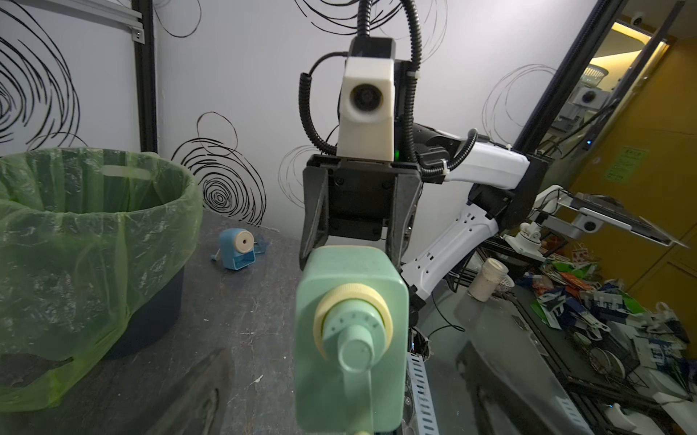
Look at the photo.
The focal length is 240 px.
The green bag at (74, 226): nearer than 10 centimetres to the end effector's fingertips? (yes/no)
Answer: no
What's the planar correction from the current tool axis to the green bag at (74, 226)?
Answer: left by 27.1 centimetres, down by 2.6 centimetres
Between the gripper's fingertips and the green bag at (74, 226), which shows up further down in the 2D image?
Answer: the gripper's fingertips
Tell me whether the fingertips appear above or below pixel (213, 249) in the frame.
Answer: below
